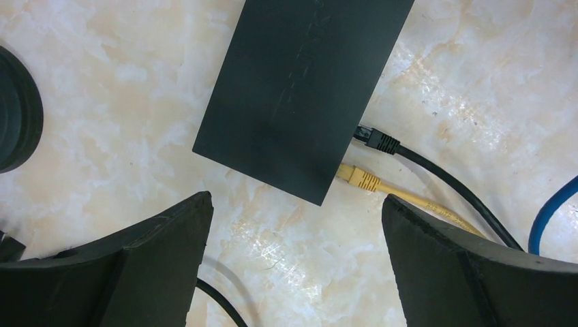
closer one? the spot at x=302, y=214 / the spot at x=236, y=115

The spot at x=236, y=115

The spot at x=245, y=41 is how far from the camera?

19.2 centimetres

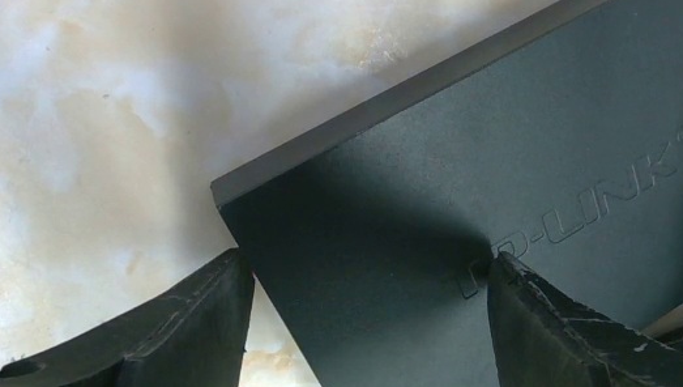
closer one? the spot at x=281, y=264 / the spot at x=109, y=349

The spot at x=109, y=349

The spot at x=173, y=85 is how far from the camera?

14.0 centimetres

